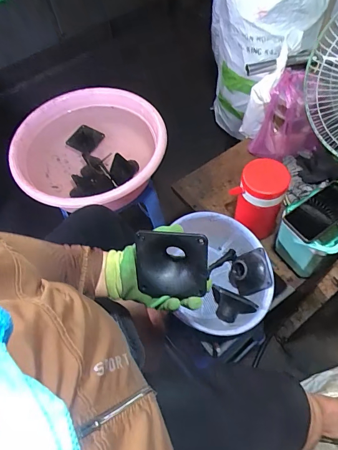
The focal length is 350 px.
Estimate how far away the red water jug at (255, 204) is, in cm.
84.9
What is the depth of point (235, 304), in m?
0.733
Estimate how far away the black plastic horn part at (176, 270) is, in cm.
47.2
